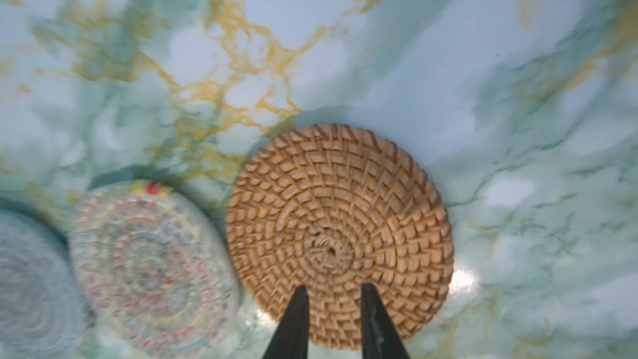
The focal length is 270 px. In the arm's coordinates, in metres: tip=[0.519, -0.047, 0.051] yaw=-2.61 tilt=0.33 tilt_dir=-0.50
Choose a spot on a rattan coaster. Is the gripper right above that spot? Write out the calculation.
Rattan coaster: pixel (336, 214)
Going straight down, the gripper lands at: (327, 300)
Offset right in the picture ≈ -0.001 m
Offset up in the picture ≈ 0.020 m
Picture right, in the arm's axes = (cos(yaw), sin(yaw)) = (cos(-2.61), sin(-2.61)) = (-0.862, -0.507)
Picture up, in the arm's axes = (-sin(yaw), cos(yaw)) = (0.507, -0.862)
Move = offset right · picture right + offset up · picture up = -0.001 · (-0.862, -0.507) + 0.020 · (0.507, -0.862) = (0.011, -0.017) m
New position = tip + move = (0.519, -0.047) + (0.011, -0.017) = (0.530, -0.064) m
Length of the move = √(0.011² + (-0.017)²) = 0.02025 m
Lined up (within 0.02 m)? 0.02025 ≥ 0.02, so no
